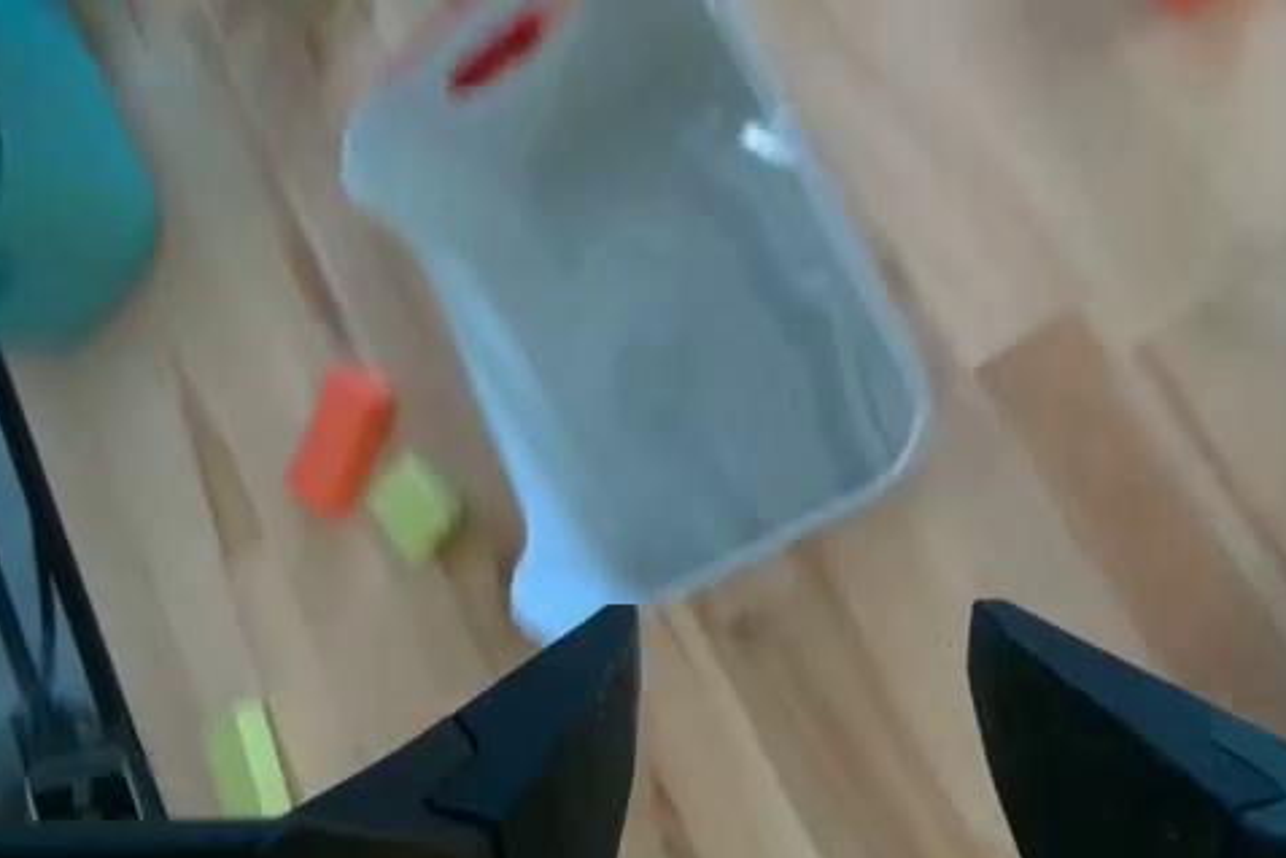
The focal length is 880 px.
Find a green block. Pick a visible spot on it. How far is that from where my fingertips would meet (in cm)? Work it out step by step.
Where the fingertips would meet: pixel (815, 638), depth ≈ 10.9 cm
Green block: pixel (411, 500), depth ≈ 36.2 cm
Forward = object depth - fingertip depth = 36.2 - 10.9 = 25.3 cm
Right of the fingertips ≈ -14.3 cm
Down from the fingertips ≈ -1.4 cm
Straight-line distance = sqrt(forward^2 + right^2 + down^2) = sqrt(25.3^2 + (-14.3)^2 + (-1.4)^2) = 29.1 cm
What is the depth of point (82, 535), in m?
0.470
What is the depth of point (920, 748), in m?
0.295
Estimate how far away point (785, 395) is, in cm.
31.3
